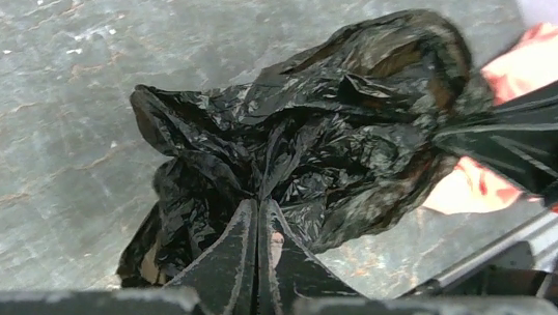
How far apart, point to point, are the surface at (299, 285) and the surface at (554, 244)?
roughly 67.1 cm
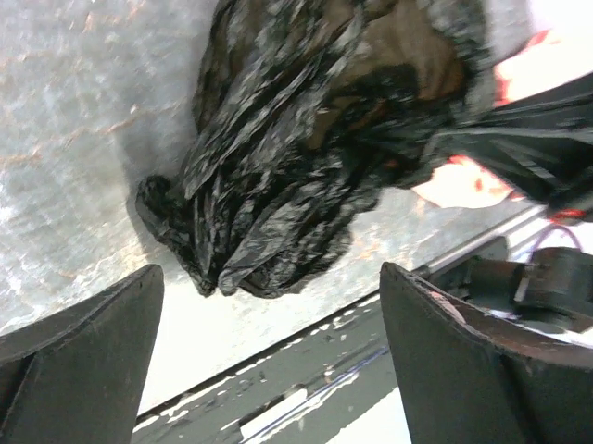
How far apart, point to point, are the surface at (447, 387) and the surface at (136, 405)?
roughly 8.8 cm
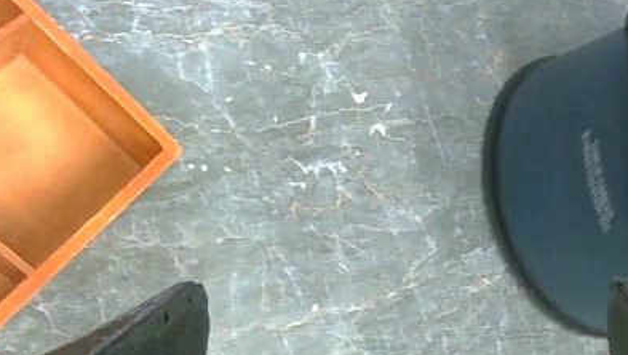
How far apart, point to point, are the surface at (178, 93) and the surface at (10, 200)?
roughly 10.4 cm
